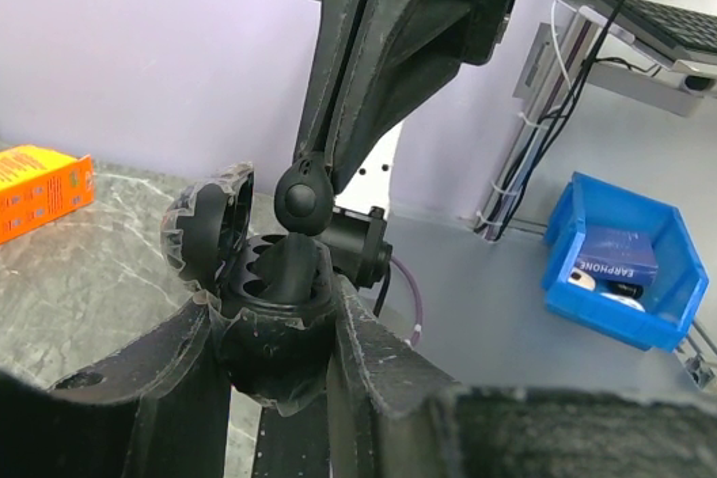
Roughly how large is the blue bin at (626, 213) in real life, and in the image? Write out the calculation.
Physical span ≈ 23.1 cm
Edges: (544, 235), (702, 294)
Span in pixels = √((702 − 544)² + (294 − 235)²) = 169 px
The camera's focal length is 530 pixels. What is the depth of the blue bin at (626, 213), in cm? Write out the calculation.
Distance = focal length × physical span ÷ span in pixels = 530 × 23.1 ÷ 169 = 72.4 cm
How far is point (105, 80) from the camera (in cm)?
75.6
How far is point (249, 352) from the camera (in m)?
0.110
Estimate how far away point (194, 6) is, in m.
0.694
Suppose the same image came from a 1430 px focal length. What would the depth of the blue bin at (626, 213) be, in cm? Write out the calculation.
Distance = focal length × physical span ÷ span in pixels = 1430 × 23.1 ÷ 169 = 195.5 cm
